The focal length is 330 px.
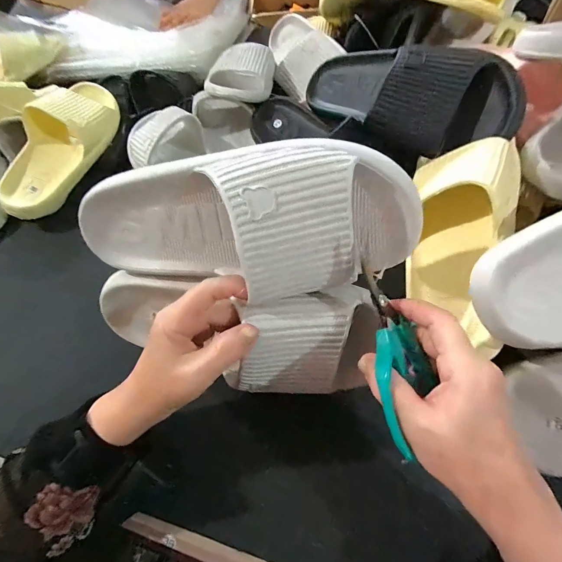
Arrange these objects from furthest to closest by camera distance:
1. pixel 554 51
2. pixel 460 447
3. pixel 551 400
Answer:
pixel 554 51 > pixel 551 400 > pixel 460 447

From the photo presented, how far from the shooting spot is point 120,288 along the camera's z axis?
0.314 meters

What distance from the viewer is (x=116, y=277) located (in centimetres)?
31.4

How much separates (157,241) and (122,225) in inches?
1.26

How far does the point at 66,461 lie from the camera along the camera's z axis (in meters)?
0.252

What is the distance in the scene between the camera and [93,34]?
67.7 centimetres

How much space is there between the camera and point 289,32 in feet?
2.028

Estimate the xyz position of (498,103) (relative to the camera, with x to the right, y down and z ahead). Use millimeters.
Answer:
(215, -178, 334)

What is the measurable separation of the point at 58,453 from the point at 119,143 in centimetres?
47.5

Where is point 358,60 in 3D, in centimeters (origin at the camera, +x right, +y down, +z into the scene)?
(11.0, -31.5, 46.2)

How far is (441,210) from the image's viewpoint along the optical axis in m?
0.349

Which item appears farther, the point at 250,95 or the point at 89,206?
the point at 250,95

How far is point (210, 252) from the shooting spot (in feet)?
0.960

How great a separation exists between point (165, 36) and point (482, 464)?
0.798 metres

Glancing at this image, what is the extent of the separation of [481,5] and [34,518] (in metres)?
0.743

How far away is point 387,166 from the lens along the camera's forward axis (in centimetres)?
24.4

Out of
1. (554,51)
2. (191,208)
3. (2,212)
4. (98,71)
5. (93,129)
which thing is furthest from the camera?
(98,71)

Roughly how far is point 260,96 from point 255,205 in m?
0.365

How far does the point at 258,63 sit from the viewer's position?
50.8 cm

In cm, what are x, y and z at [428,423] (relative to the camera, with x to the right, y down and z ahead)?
(8.8, 8.5, 21.3)

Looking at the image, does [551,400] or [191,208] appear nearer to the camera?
[191,208]

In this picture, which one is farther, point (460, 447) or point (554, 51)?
point (554, 51)

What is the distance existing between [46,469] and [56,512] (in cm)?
3.6
